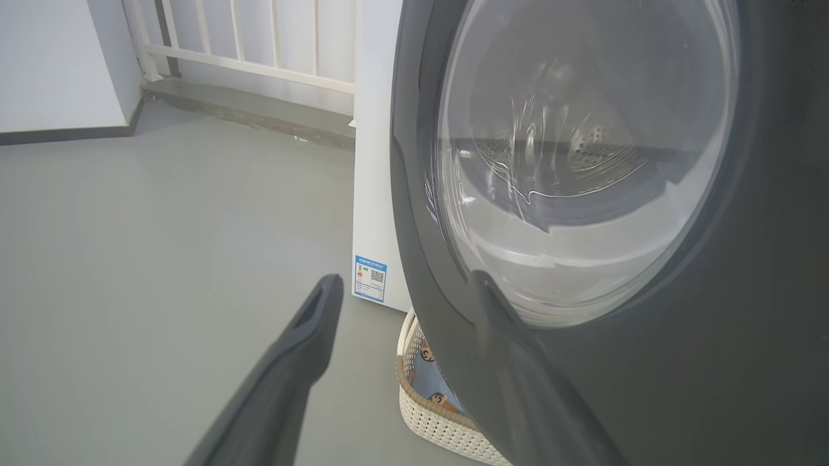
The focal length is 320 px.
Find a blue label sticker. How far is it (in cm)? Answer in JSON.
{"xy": [370, 279], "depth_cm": 63.0}
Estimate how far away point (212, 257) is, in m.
0.714
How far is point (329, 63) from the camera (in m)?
1.137
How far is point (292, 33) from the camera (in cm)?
111.5
